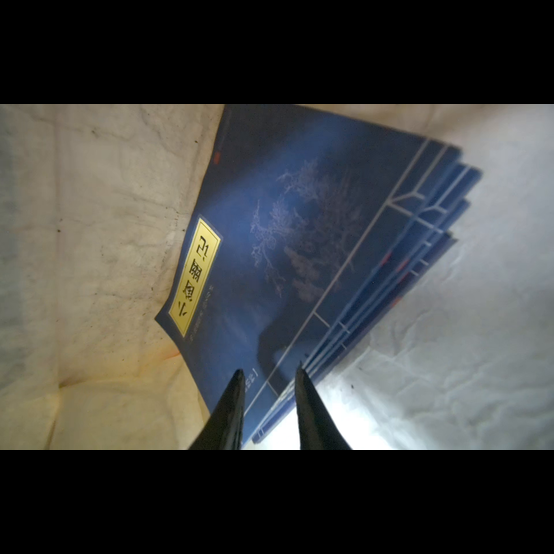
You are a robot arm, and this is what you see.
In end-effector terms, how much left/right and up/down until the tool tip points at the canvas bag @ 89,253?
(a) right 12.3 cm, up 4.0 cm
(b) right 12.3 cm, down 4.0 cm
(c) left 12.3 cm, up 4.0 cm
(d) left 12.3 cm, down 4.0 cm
c
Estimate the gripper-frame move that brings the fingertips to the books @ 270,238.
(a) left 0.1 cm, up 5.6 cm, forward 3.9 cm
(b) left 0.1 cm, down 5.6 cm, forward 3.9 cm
a
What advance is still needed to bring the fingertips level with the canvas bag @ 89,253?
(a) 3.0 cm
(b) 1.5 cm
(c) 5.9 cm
c
